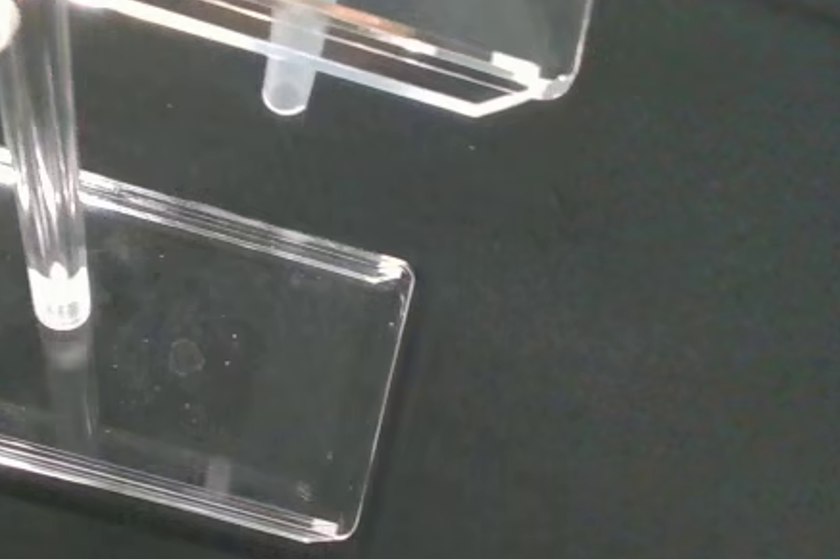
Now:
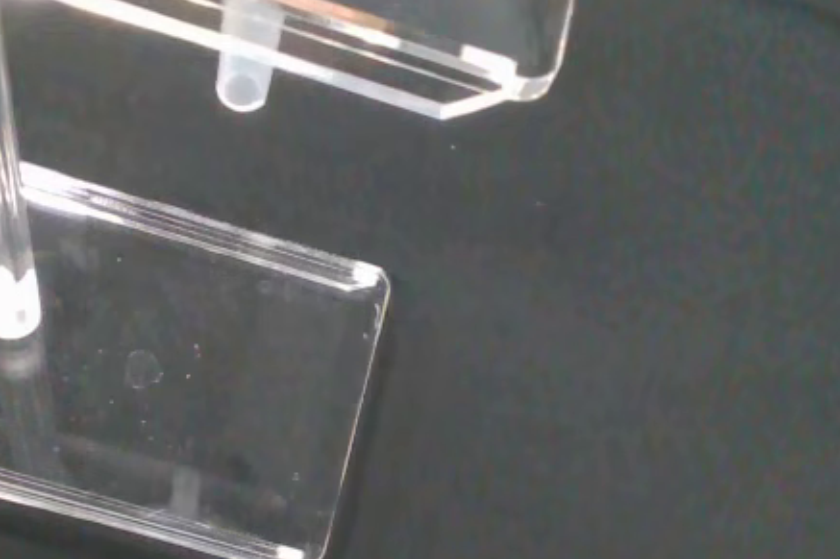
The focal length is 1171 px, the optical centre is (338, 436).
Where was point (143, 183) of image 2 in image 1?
[180, 183]
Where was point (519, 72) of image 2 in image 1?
[542, 74]
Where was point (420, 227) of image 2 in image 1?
[441, 222]
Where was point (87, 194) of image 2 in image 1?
[128, 195]
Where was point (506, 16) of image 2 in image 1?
[528, 26]
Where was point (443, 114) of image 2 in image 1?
[475, 112]
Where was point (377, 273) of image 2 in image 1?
[402, 266]
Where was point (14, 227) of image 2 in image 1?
[71, 226]
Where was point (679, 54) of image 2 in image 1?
[684, 56]
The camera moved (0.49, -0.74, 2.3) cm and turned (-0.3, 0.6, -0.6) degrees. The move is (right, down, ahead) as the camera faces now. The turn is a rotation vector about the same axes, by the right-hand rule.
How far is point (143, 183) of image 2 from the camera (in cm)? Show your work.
Same point in image 1: (180, 183)
Lens distortion: small
Without the rotation = (180, 183) rotated by (0.3, -0.6, 0.6) degrees = (170, 174)
Parallax in x = 170 − 143 = 27 px
Pixels from centre = 170 − 338 = -168 px
Depth = (focal length × move right − pixels from centre × move ahead) ÷ parallax = (1171 × 0.49 − (-168) × 2.3) ÷ 27 = (573.79 − (-386.4)) ÷ 27 = 960.19 ÷ 27 = 35.6 cm
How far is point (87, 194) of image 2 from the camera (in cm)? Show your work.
Same point in image 1: (128, 195)
Lens distortion: small
Without the rotation = (128, 195) rotated by (0.3, -0.6, 0.6) degrees = (118, 186)
Parallax in x = 118 − 87 = 31 px
Pixels from centre = 118 − 338 = -220 px
Depth = (focal length × move right − pixels from centre × move ahead) ÷ parallax = (1171 × 0.49 − (-220) × 2.3) ÷ 31 = (573.79 − (-506)) ÷ 31 = 1079.79 ÷ 31 = 34.8 cm
